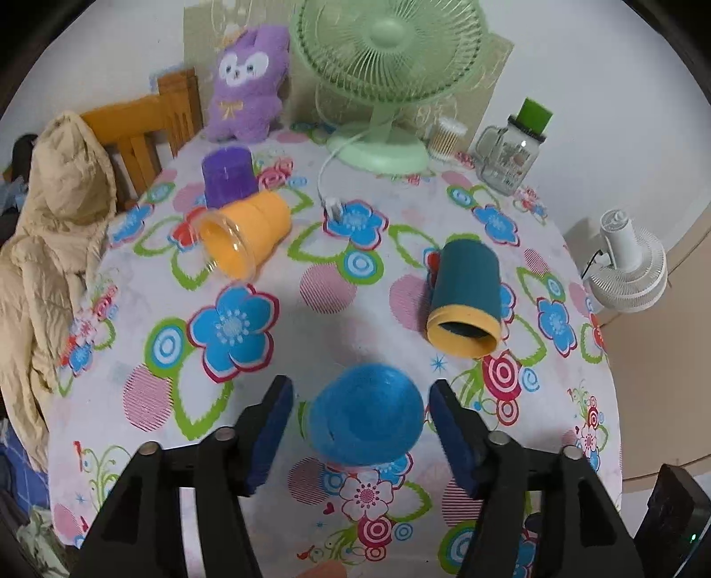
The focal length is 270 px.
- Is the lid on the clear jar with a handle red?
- No, the lid on the clear jar is green.
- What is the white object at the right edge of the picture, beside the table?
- It is a small white fan.
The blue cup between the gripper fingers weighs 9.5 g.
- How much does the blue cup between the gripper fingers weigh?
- The blue cup between the gripper fingers weighs 9.5 g.
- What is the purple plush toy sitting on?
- The flower-patterned tablecloth
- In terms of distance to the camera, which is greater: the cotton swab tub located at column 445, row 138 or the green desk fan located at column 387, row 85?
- I'd go with the cotton swab tub.
